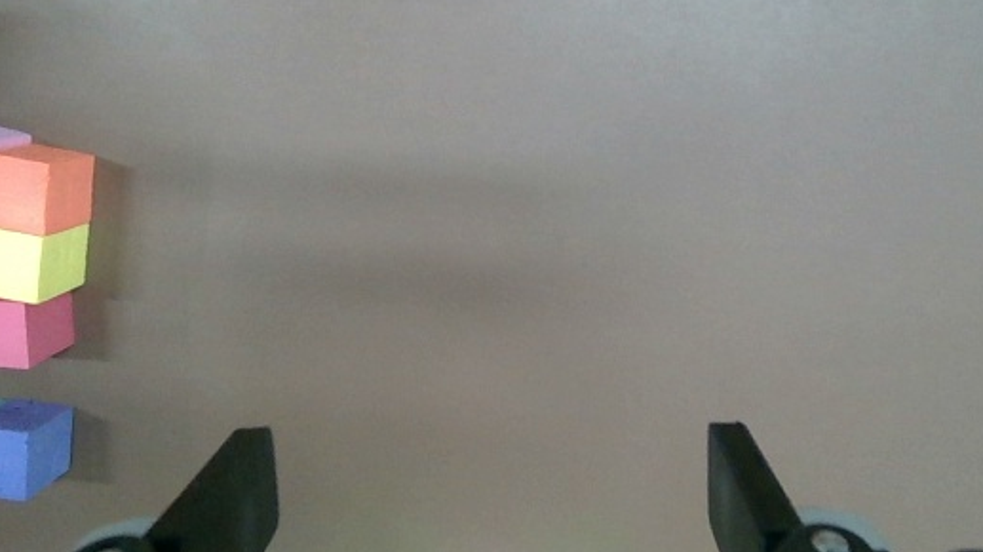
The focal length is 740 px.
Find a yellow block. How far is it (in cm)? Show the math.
Position in the image: (12, 267)
Opposite edges: (27, 235), (27, 301)
Span in pixels = 301 - 235 = 66 px
Physical span: about 5.7 cm
Depth = focal length * physical span / span in pixels = 740 * 5.7 / 66 = 63.9 cm
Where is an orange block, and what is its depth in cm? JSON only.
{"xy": [33, 187], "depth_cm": 59.3}
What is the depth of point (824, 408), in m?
0.648
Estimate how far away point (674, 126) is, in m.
0.620
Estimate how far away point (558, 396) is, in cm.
66.2
